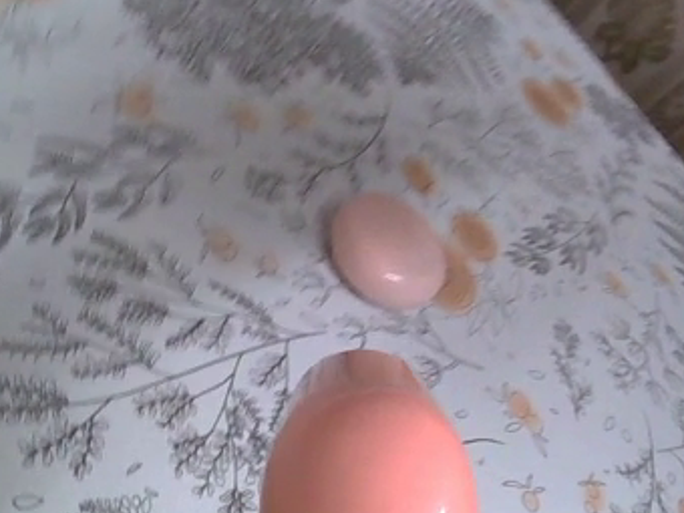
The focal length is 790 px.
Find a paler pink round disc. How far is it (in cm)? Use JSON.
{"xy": [385, 250], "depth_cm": 29.6}
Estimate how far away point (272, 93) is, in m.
0.34
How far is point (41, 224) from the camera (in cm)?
23.5
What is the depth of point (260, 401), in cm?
24.9
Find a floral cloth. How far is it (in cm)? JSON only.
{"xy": [51, 81], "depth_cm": 26.7}
